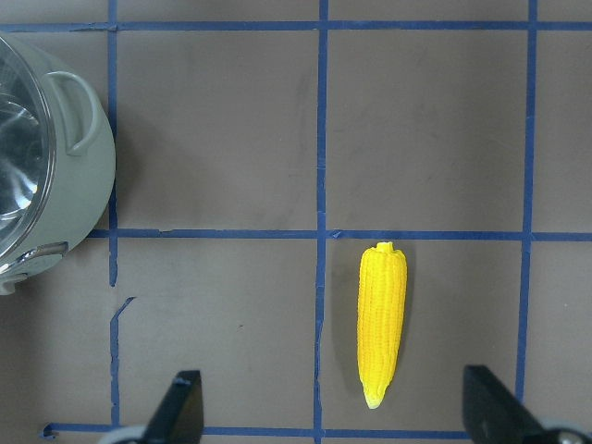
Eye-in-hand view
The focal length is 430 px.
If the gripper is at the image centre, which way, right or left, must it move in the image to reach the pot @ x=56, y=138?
left
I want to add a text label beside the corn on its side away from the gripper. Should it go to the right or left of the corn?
right
